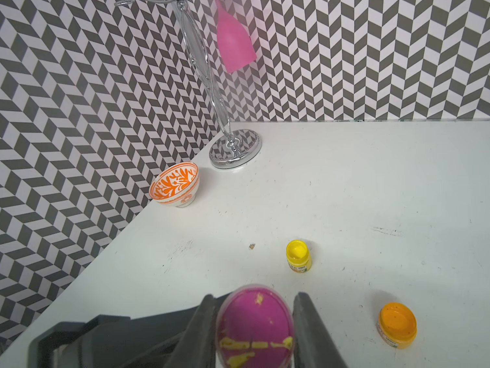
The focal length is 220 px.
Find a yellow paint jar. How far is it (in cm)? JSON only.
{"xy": [298, 255], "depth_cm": 30.2}
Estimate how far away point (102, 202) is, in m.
0.496
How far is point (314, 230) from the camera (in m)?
0.352
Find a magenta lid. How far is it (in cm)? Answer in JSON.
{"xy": [253, 328], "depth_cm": 9.8}
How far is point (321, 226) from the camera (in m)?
0.354
